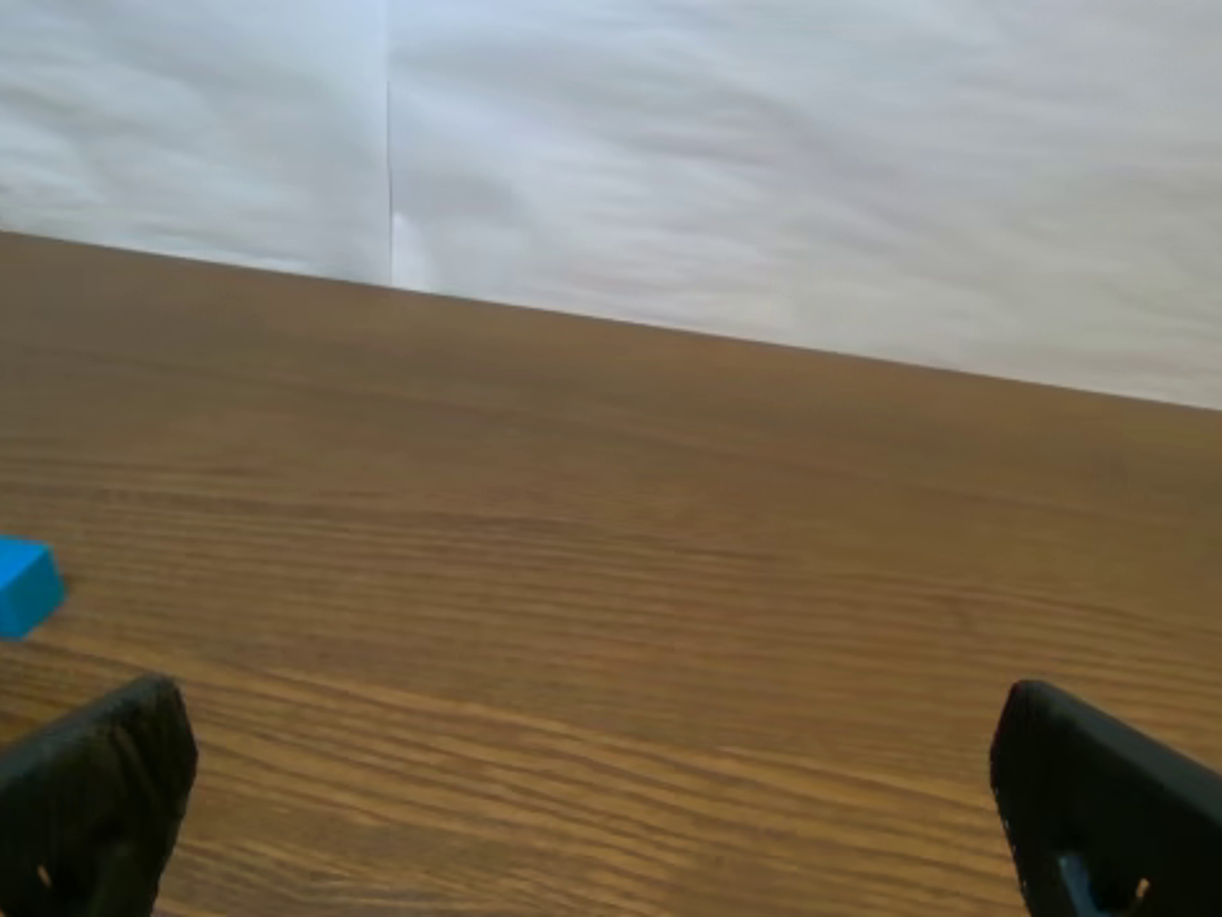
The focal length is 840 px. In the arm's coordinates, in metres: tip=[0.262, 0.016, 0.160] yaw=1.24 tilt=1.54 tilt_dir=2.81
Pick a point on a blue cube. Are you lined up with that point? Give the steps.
Blue cube: pixel (1, 584)
Spot straight below the gripper: below the image
Gap right in the image ≈ -0.211 m
Gap up in the image ≈ 0.172 m
Image right, in the arm's axes = (cos(yaw), sin(yaw)) = (cos(1.24), sin(1.24)) = (0.325, 0.946)
Image up, in the arm's axes = (-sin(yaw), cos(yaw)) = (-0.946, 0.325)
Move = gap right * image right + gap up * image up = -0.211 * (0.325, 0.946) + 0.172 * (-0.946, 0.325) = (-0.231, -0.144) m
New position = tip + move = (0.262, 0.016) + (-0.231, -0.144) = (0.031, -0.128) m
Distance to move = sqrt((-0.231)^2 + (-0.144)^2) = 0.272 m
Lined up (within 0.02 m)? 0.272 >= 0.02, so no
